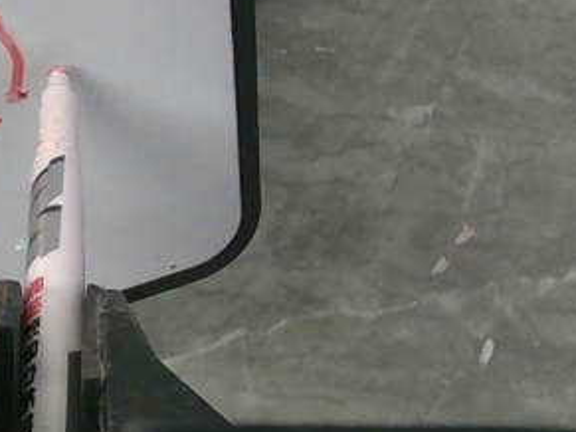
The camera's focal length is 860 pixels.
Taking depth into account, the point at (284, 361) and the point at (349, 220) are 2.1 inches apart.
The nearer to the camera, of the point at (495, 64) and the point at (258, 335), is the point at (258, 335).
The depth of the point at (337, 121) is 12.1 inches.
